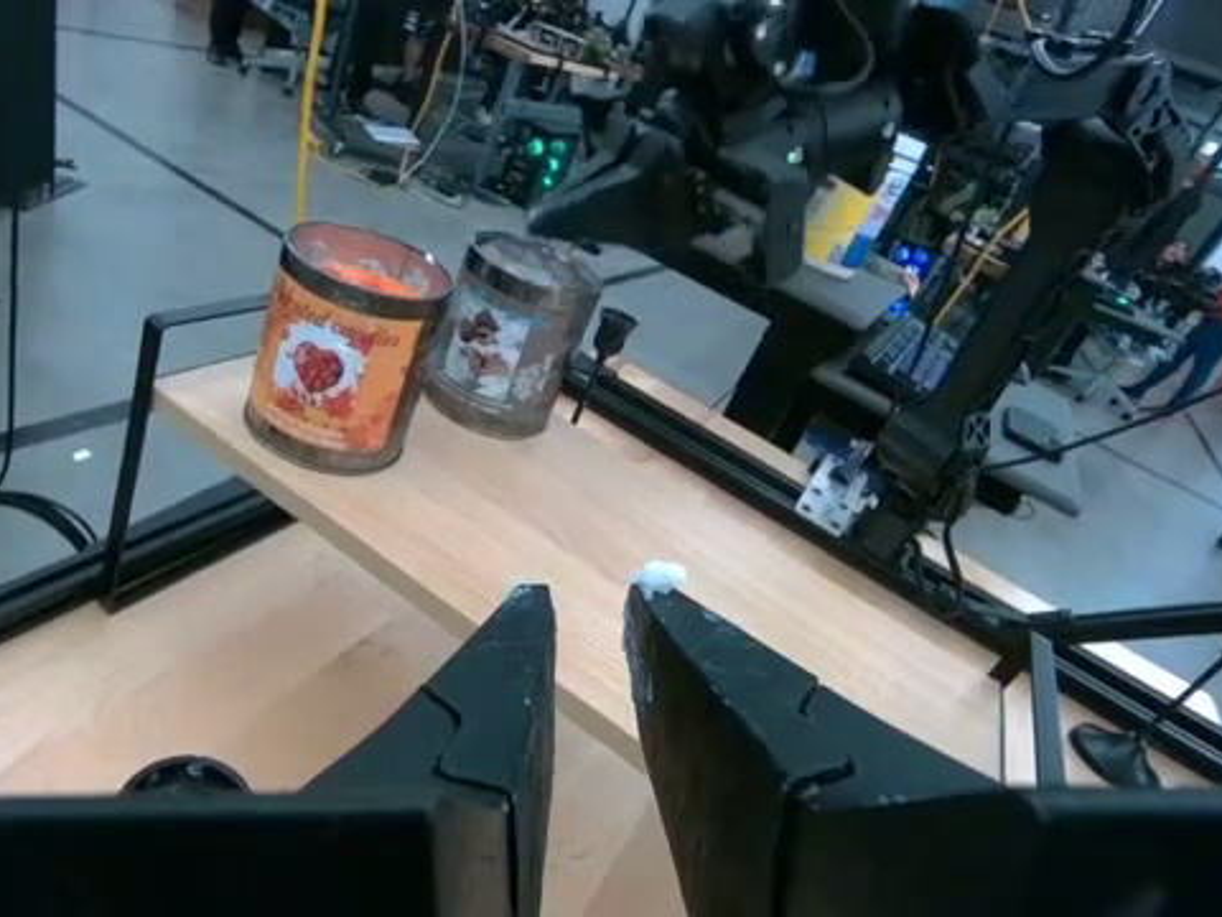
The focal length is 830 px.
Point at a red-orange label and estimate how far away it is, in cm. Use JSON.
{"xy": [334, 352], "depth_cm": 33.9}
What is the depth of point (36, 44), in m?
2.347
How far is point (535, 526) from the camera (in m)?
0.390
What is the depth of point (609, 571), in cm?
37.9
